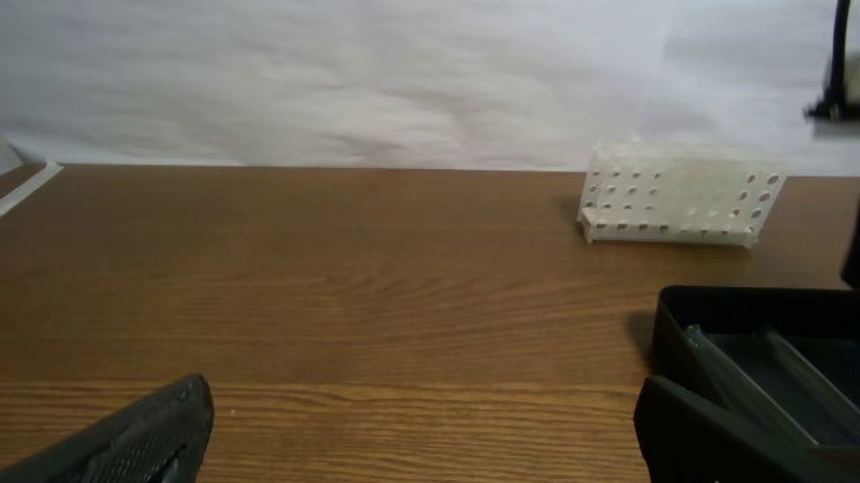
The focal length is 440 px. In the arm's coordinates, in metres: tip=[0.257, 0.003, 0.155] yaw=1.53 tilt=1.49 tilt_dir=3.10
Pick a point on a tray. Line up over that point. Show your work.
Tray: pixel (753, 352)
Going straight down, the gripper lands: below the picture
Offset right in the picture ≈ 0.243 m
Offset up in the picture ≈ 0.190 m
Picture right, in the arm's axes = (cos(yaw), sin(yaw)) = (cos(1.53), sin(1.53)) = (0.041, 0.999)
Picture up, in the arm's axes = (-sin(yaw), cos(yaw)) = (-0.999, 0.041)
Move = offset right × picture right + offset up × picture up = 0.243 × (0.041, 0.999) + 0.190 × (-0.999, 0.041) = (-0.180, 0.251) m
New position = tip + move = (0.257, 0.003) + (-0.180, 0.251) = (0.077, 0.254) m
Distance to move = √((-0.180)² + 0.251²) = 0.309 m
Lined up already (within 0.02 m)? 0.309 ≥ 0.02, so no
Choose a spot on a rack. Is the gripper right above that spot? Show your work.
Rack: pixel (679, 197)
Going straight down, the gripper lands: below the picture
Offset right in the picture ≈ 0.245 m
Offset up in the picture ≈ 0.357 m
Picture right, in the arm's axes = (cos(yaw), sin(yaw)) = (cos(1.53), sin(1.53)) = (0.041, 0.999)
Picture up, in the arm's axes = (-sin(yaw), cos(yaw)) = (-0.999, 0.041)
Move = offset right × picture right + offset up × picture up = 0.245 × (0.041, 0.999) + 0.357 × (-0.999, 0.041) = (-0.347, 0.259) m
New position = tip + move = (0.257, 0.003) + (-0.347, 0.259) = (-0.090, 0.262) m
Distance to move = √((-0.347)² + 0.259²) = 0.433 m
Lined up (within 0.02 m)? 0.433 ≥ 0.02, so no
